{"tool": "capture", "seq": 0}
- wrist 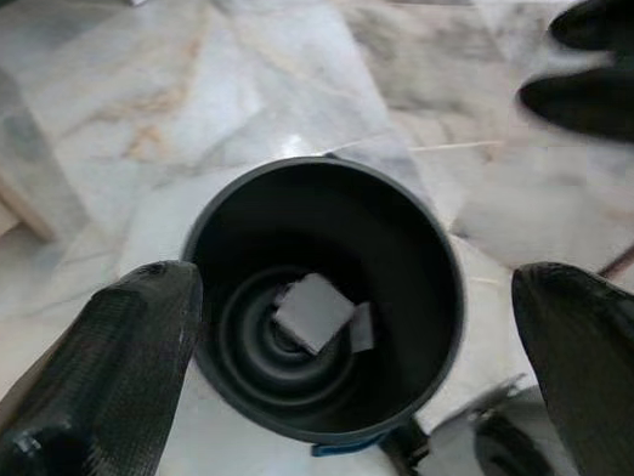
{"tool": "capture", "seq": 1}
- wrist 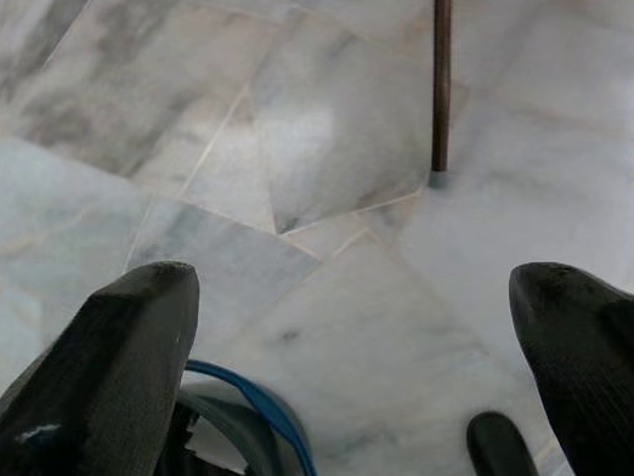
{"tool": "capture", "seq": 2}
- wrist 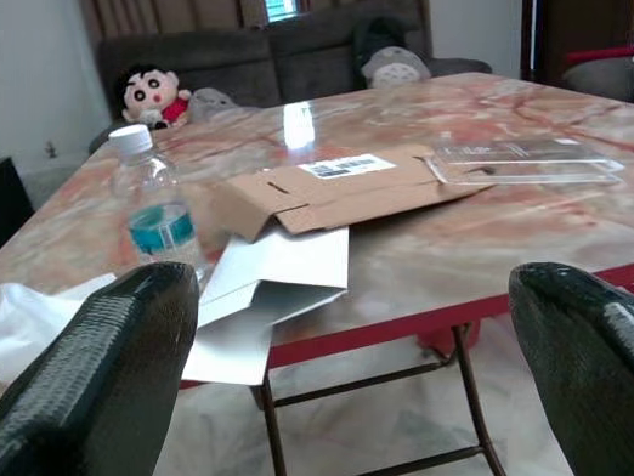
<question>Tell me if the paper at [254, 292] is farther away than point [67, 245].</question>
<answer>No.</answer>
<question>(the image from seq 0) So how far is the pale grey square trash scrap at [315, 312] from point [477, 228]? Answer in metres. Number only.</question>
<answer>0.359</answer>
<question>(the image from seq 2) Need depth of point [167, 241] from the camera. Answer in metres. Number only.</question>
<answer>0.398</answer>
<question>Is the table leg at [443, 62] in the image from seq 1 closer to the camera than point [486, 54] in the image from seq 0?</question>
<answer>Yes.</answer>
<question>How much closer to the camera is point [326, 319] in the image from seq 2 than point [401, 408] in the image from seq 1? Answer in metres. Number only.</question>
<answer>0.309</answer>
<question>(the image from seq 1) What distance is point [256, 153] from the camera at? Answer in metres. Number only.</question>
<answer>0.761</answer>
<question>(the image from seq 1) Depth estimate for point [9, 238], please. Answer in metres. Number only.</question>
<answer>0.829</answer>
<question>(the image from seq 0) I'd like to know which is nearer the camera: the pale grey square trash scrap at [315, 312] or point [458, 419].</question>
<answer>point [458, 419]</answer>
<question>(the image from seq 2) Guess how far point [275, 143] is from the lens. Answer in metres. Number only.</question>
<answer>0.829</answer>
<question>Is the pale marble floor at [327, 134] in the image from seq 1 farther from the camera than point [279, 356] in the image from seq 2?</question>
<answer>Yes.</answer>
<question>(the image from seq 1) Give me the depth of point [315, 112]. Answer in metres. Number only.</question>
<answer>0.755</answer>
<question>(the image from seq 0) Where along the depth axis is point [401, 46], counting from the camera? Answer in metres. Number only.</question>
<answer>1.013</answer>
